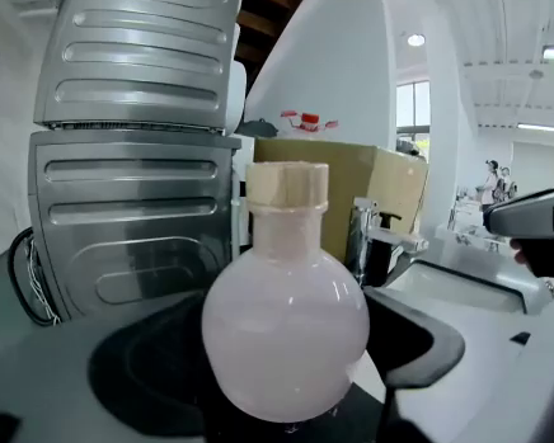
lens-to-pixel (236, 28) distance - 18.6 inches
point-to-point distance pixel (411, 265)–pixel (270, 348) - 20.7 inches
pixel (411, 265) observed depth - 17.6 inches
